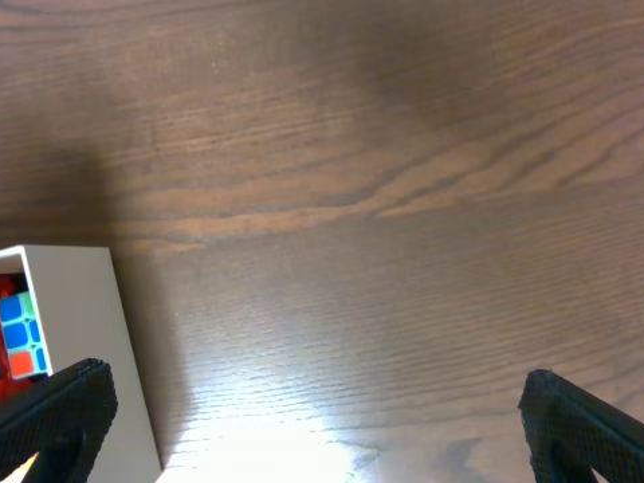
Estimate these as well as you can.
Operator: Fingertips to the colour cube at <18, 321>, what's the distance in centimeters? Format: JSON
Robot: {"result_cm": 28.5}
